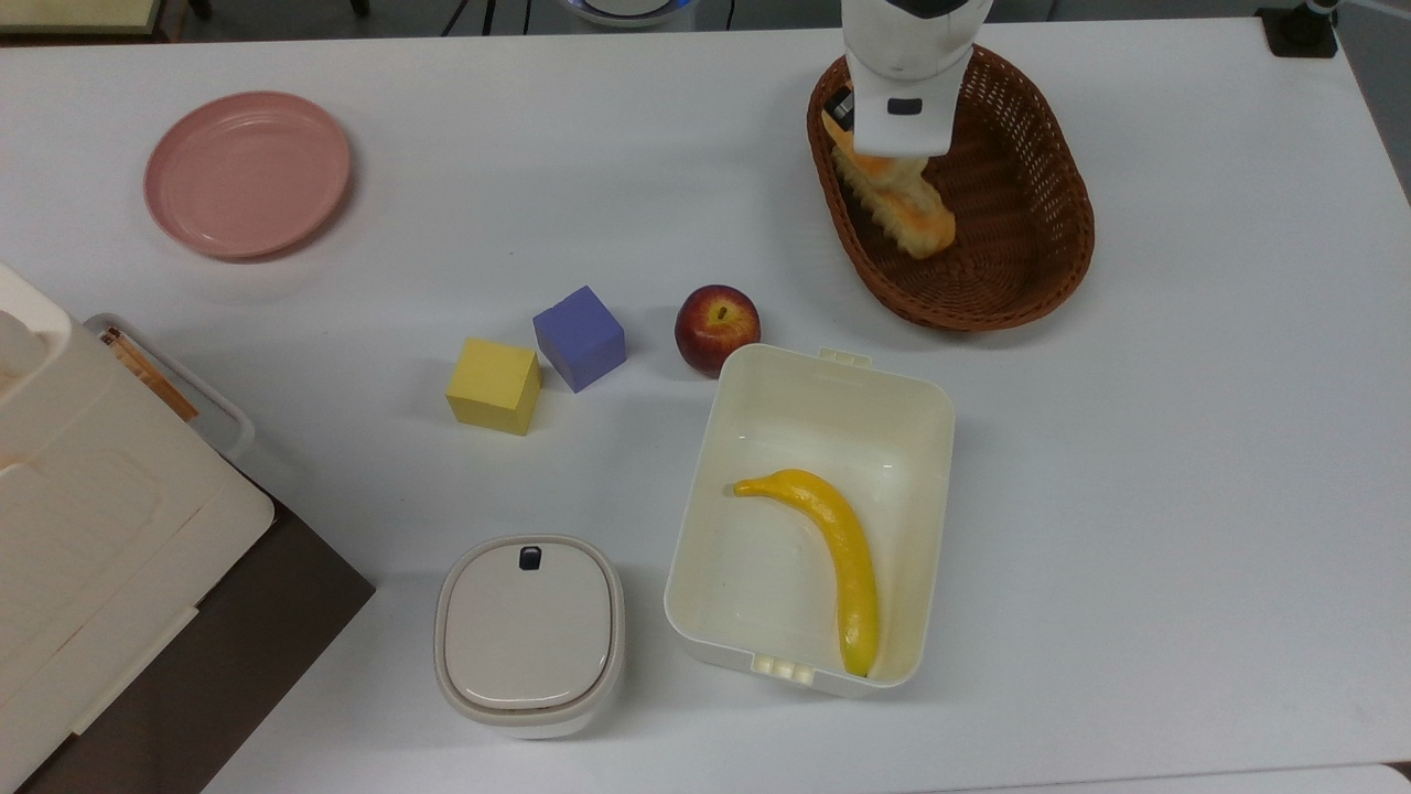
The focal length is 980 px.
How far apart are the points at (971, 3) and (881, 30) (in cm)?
4.9
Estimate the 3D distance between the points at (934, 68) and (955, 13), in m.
0.101
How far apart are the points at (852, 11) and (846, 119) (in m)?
0.207
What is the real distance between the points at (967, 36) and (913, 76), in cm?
6.6
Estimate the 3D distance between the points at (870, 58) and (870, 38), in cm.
5.8
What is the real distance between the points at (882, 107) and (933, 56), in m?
0.080
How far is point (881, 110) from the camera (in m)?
0.638
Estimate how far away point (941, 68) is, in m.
0.607
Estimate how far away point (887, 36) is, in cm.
53.0
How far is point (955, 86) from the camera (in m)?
0.625
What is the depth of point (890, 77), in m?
0.623
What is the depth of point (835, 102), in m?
0.750
